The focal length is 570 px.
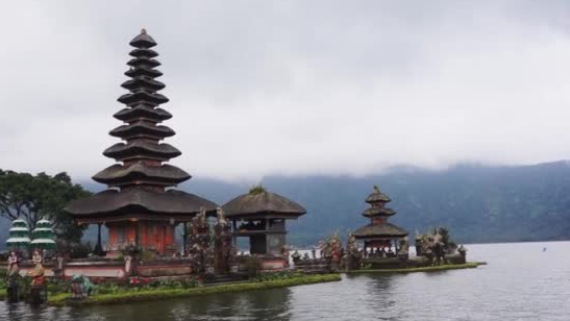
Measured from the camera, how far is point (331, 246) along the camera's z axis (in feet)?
194

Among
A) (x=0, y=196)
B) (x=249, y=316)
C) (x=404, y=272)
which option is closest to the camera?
(x=249, y=316)

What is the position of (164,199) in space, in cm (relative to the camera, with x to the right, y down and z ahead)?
(-1020, 330, 4781)

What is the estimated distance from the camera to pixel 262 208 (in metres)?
53.2

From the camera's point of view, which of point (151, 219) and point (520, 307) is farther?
point (151, 219)

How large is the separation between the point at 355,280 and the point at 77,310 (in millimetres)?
24713

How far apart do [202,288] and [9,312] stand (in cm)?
1191

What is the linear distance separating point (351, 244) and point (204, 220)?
81.2 ft

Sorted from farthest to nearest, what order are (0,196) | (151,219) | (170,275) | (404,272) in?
(0,196), (404,272), (151,219), (170,275)

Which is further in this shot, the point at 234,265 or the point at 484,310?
the point at 234,265

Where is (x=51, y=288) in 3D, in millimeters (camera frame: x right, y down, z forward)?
(-15768, 8624, 38113)

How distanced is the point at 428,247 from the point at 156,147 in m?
32.3

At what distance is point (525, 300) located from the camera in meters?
31.6

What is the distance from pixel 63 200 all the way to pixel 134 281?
46.8 meters

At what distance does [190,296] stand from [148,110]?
22549mm

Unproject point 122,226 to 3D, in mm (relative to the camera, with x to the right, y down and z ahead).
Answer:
(-13783, 5612, 47981)

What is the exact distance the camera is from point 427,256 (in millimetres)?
63905

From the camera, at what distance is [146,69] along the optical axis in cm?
5473

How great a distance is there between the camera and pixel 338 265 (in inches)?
2326

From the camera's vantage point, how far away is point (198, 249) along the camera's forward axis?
133 ft

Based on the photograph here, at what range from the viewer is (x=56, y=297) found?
33628mm

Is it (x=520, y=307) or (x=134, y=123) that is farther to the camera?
(x=134, y=123)

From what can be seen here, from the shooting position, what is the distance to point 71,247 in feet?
181
